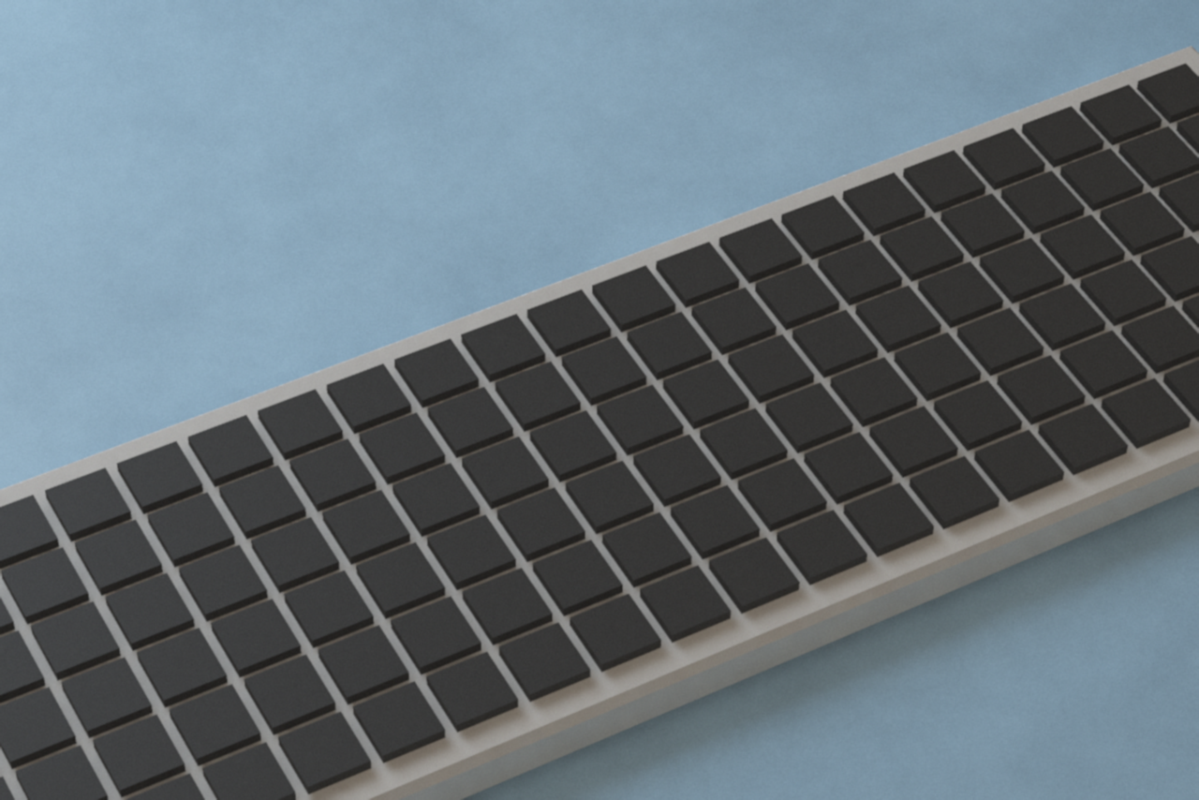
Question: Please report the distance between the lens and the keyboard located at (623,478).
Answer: The depth of the keyboard located at (623,478) is 33.2 inches.

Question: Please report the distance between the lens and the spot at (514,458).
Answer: The depth of the spot at (514,458) is 33.3 inches.

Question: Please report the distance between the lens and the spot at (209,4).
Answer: The depth of the spot at (209,4) is 38.8 inches.

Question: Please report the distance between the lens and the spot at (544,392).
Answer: The depth of the spot at (544,392) is 33.9 inches.

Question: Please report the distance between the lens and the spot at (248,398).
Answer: The depth of the spot at (248,398) is 34.0 inches.

